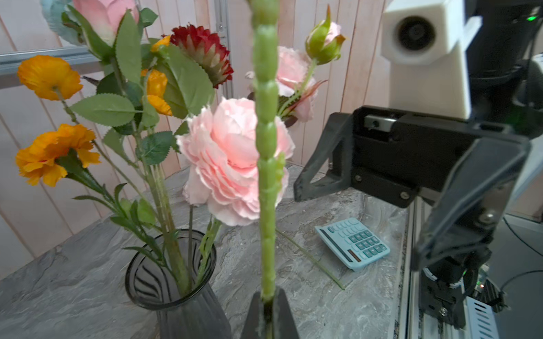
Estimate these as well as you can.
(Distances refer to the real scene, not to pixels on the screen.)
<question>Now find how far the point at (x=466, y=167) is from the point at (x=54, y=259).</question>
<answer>73.2 cm</answer>
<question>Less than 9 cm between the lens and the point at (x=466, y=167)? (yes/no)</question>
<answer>no</answer>
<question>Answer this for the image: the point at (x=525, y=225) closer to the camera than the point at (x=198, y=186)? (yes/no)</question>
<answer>no</answer>
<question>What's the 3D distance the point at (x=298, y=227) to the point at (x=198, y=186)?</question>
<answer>47.1 cm</answer>
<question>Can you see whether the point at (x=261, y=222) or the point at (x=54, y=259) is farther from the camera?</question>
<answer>the point at (x=54, y=259)</answer>
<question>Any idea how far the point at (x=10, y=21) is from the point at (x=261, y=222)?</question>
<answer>63.1 cm</answer>
